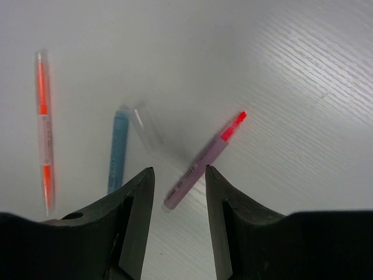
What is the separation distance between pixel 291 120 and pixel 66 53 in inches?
7.55

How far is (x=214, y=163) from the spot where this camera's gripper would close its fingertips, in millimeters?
47

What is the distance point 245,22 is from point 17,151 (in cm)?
23.5

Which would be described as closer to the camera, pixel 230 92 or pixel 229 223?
pixel 229 223

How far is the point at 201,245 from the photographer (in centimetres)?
20.2

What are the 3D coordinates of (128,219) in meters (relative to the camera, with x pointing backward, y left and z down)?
(-0.083, 0.021, 0.028)

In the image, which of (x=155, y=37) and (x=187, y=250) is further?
(x=187, y=250)

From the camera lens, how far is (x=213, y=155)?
18.5 cm

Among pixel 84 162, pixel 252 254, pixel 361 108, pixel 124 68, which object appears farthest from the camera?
pixel 84 162

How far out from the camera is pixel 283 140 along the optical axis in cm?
17.3

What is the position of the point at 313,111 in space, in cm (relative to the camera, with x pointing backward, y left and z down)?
(-16.6, -9.1, -2.2)

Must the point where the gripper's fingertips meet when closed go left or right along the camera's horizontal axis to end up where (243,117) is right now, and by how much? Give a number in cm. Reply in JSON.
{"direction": "right", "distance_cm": 4.7}

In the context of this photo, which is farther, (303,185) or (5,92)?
(5,92)

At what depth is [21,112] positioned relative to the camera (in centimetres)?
21.4

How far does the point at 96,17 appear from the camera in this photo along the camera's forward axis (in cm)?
18.4

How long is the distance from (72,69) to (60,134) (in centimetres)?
6.0

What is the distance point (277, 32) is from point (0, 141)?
0.876 ft

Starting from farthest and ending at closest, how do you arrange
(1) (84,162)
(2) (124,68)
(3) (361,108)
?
(1) (84,162), (2) (124,68), (3) (361,108)

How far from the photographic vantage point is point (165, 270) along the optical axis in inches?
8.43

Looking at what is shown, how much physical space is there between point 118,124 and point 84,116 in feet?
0.110

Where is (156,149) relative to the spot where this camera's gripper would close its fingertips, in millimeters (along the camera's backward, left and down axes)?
(-45, 21, -13)

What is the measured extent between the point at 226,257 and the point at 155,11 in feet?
0.574

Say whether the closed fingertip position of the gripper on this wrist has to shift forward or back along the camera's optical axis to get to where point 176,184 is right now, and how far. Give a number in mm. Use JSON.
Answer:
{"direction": "forward", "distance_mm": 47}

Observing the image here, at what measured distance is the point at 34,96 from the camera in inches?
8.17

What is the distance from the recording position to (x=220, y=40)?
170 mm

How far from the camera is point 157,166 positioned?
0.646 ft

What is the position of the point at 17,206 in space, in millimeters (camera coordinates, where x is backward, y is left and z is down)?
(-235, 176, 66)
